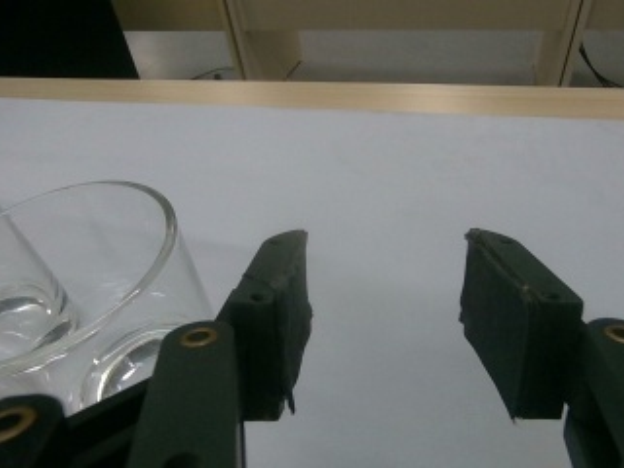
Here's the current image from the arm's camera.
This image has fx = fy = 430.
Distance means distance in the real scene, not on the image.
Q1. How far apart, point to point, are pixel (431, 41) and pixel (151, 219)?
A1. 95.3 inches

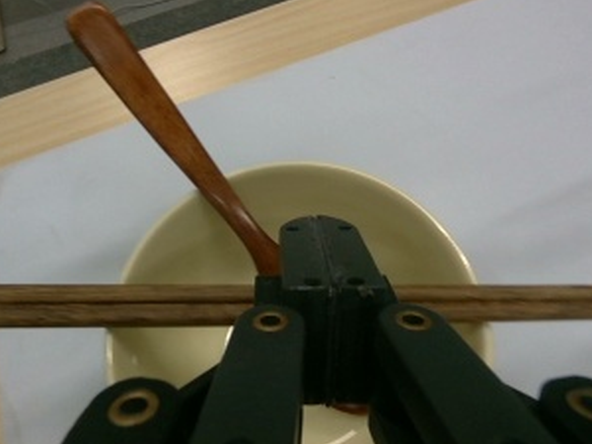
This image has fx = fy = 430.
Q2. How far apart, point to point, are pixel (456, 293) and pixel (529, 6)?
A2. 11.4 inches

